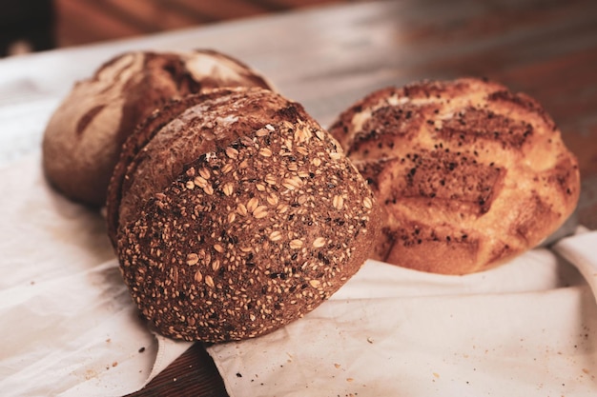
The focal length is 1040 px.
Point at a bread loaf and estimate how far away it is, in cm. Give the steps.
Location: (236, 215)
Endpoints: (111, 236), (370, 192)
Apparent size = sqrt((370 - 111)**2 + (236 - 192)**2) = 263 px
True size ~ 18.0 cm
Depth = focal length * true size / apparent size = 1040 * 18.0 / 263 = 71.2 cm
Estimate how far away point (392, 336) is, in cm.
73.9
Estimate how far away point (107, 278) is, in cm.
80.0
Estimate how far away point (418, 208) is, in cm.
78.6
